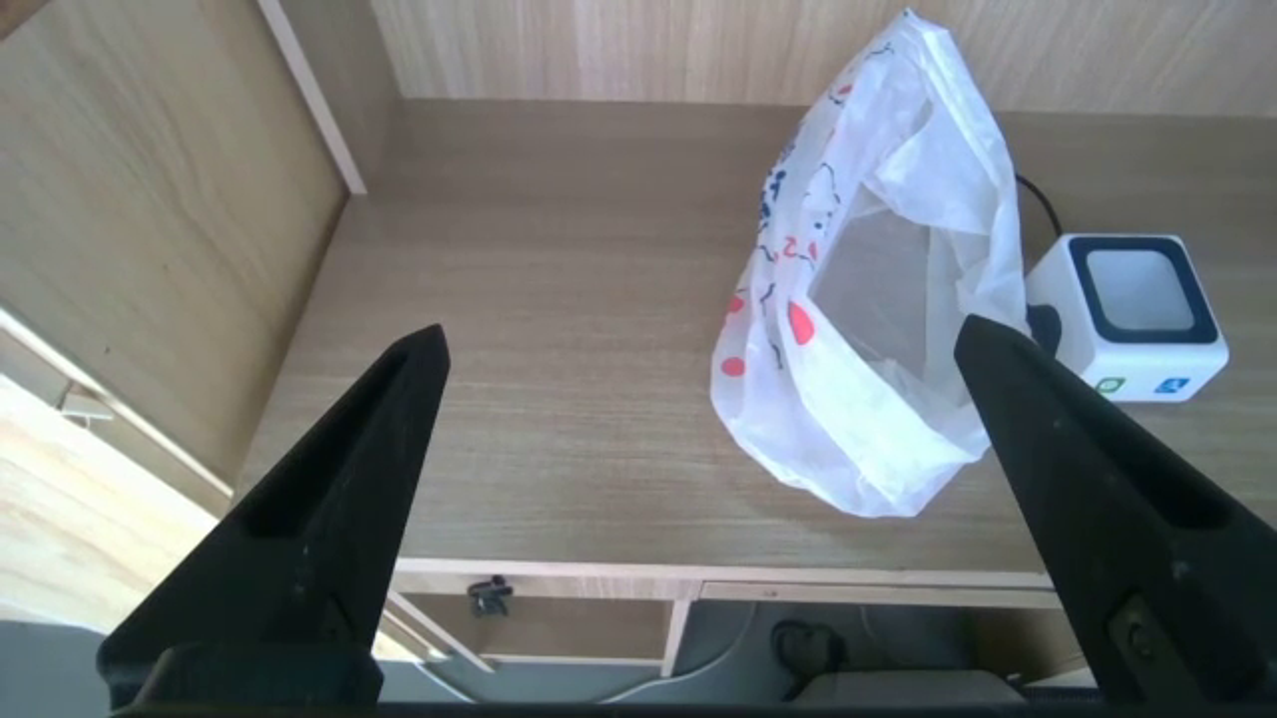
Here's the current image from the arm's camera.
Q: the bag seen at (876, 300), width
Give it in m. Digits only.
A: 0.203
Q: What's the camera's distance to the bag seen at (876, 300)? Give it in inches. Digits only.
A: 20.2
